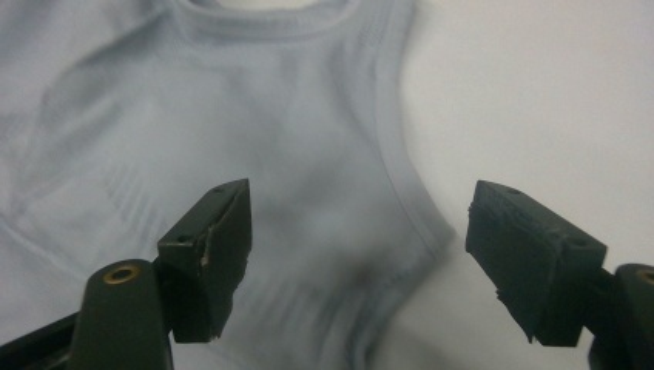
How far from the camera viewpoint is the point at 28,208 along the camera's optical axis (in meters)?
0.171

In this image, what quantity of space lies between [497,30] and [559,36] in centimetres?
4.0

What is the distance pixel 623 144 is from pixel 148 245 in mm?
252

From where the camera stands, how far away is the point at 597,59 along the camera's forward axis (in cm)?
21.2

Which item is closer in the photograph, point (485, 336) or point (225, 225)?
point (225, 225)

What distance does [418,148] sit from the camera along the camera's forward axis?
0.600 feet

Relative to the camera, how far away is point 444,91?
0.203 m

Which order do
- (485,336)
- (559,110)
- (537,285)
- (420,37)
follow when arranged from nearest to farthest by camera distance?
(537,285) < (485,336) < (559,110) < (420,37)

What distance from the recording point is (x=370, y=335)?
0.453 ft

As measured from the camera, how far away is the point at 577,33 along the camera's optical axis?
22.5 centimetres

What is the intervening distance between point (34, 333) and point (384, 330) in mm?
115

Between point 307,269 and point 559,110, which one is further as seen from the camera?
point 559,110

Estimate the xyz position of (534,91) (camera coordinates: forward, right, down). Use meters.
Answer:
(0.200, 0.125, -0.056)

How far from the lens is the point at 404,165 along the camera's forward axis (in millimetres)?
177

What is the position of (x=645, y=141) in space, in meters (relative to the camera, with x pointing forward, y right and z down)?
(0.181, 0.173, -0.023)

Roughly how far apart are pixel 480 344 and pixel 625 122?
154mm

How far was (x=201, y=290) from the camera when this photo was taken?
0.226ft

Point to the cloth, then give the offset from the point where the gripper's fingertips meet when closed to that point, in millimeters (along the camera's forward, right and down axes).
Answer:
(230, 116), offset (83, -65, -46)
